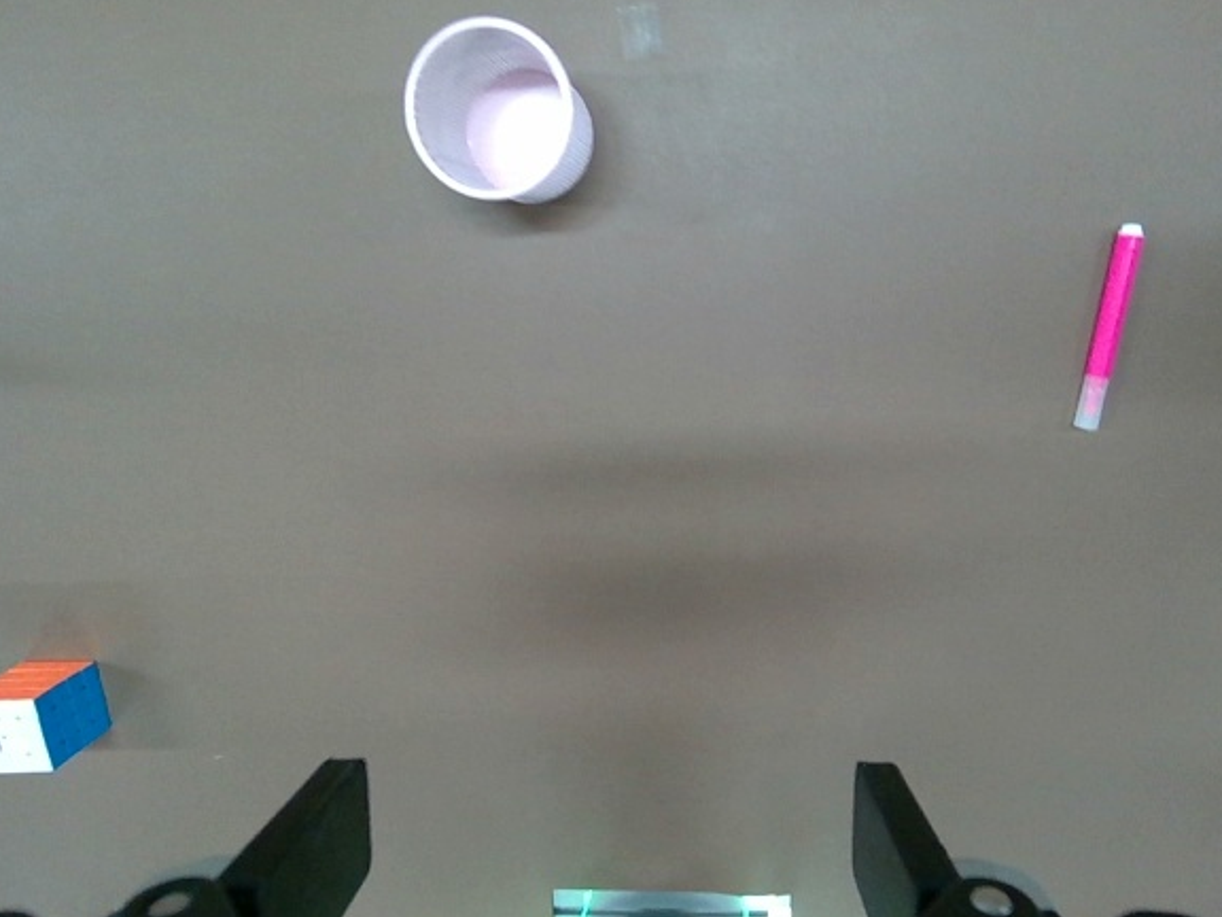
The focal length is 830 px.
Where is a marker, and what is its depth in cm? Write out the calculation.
Location: (1119, 281)
Endpoints: (1086, 430), (1133, 223)
Apparent span = √((1133 − 1086)² + (430 − 223)²) = 212 px
Real span ≈ 13.2 cm
Depth = focal length × real span / apparent span = 830 × 13.2 / 212 = 51.7 cm
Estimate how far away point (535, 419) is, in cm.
56.9
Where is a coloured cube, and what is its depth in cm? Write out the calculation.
Location: (45, 710)
Endpoints: (45, 661), (45, 769)
Apparent span = 769 − 661 = 108 px
Real span ≈ 8.3 cm
Depth = focal length × real span / apparent span = 830 × 8.3 / 108 = 63.8 cm
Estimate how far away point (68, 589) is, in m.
0.626
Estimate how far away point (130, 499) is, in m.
0.603
